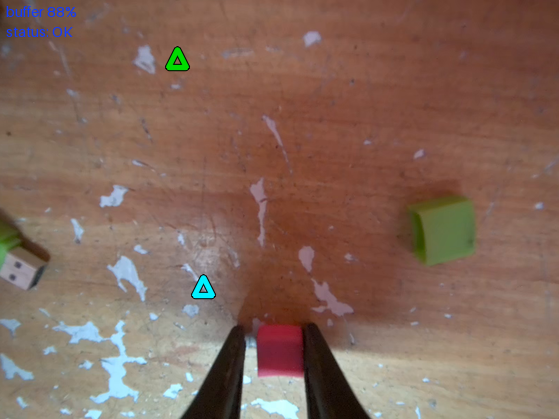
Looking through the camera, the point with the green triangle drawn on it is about 70 mm away.
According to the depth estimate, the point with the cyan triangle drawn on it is 93 mm from the camera.
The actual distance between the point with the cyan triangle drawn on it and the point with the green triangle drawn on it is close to 75 mm.
